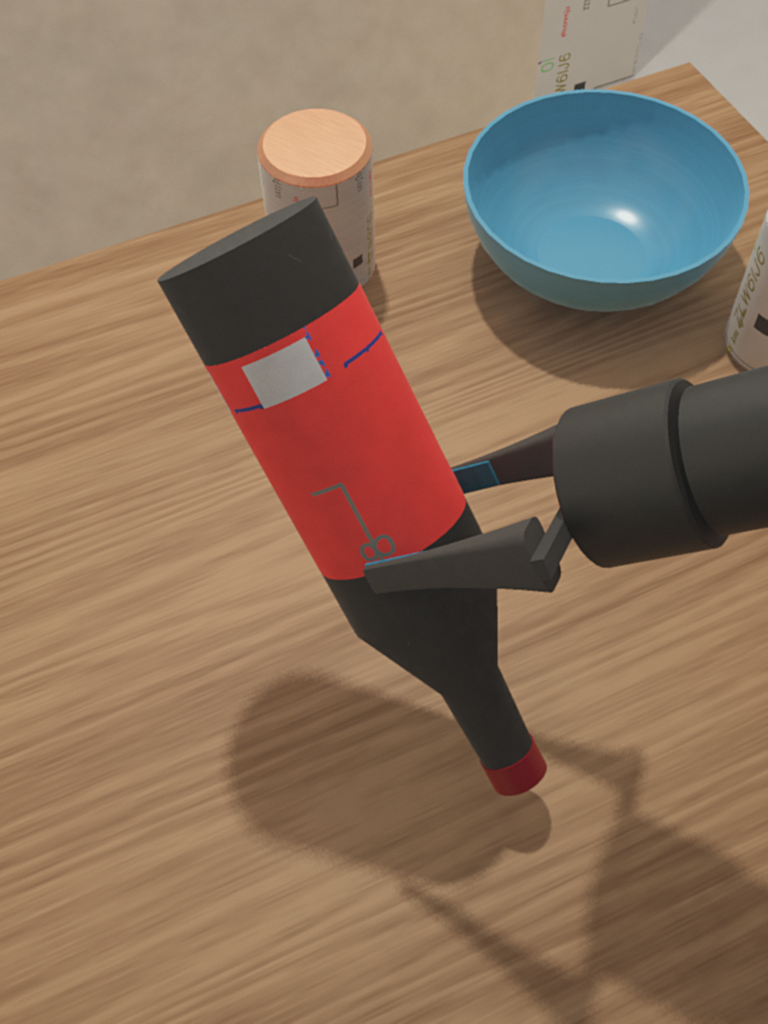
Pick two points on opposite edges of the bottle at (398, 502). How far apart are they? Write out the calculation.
Physical size ≈ 7.3 cm
Opposite edges: (307, 548), (453, 475)
Size in pixels = √((453 - 307)² + (548 - 475)²) = 163 px
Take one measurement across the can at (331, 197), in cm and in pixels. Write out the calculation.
Physical size ≈ 7.2 cm
Opposite edges: (263, 199), (373, 196)
Size in pixels = √((373 - 263)² + (199 - 196)²) = 110 px
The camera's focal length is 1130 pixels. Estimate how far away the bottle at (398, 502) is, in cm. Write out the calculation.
Distance = focal length · physical size / size in pixels = 1130 · 7.3 / 163 = 50.6 cm
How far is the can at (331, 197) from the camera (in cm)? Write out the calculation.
Distance = focal length · physical size / size in pixels = 1130 · 7.2 / 110 = 74.0 cm
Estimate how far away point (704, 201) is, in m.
0.795
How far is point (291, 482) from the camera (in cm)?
48.5
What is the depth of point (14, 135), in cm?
100.2
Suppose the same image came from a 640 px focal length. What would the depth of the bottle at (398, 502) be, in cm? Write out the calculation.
Distance = focal length · physical size / size in pixels = 640 · 7.3 / 163 = 28.7 cm
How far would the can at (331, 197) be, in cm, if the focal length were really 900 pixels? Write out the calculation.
Distance = focal length · physical size / size in pixels = 900 · 7.2 / 110 = 58.9 cm
